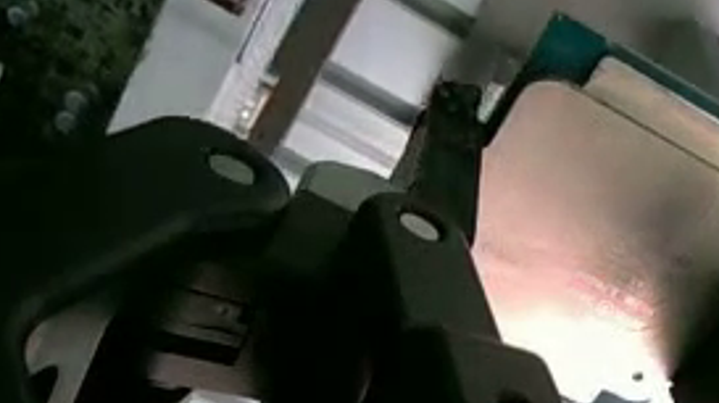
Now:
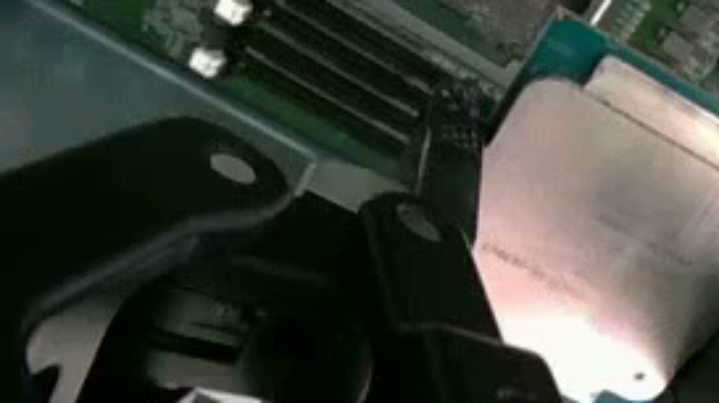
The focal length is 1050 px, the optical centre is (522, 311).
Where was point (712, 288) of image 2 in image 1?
moved
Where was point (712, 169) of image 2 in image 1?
moved
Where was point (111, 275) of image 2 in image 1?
on the gripper
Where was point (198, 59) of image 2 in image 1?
out of view
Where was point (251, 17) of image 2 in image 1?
out of view
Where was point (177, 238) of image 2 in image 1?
on the gripper
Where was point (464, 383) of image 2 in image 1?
on the gripper
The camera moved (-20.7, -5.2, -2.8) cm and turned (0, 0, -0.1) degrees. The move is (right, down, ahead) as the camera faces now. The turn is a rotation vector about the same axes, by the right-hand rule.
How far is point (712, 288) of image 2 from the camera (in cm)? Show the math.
Same point in image 1: it moved, so can't triangulate
Depth ≈ 14.7 cm
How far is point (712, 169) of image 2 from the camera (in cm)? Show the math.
Same point in image 1: it moved, so can't triangulate
Depth ≈ 13.7 cm
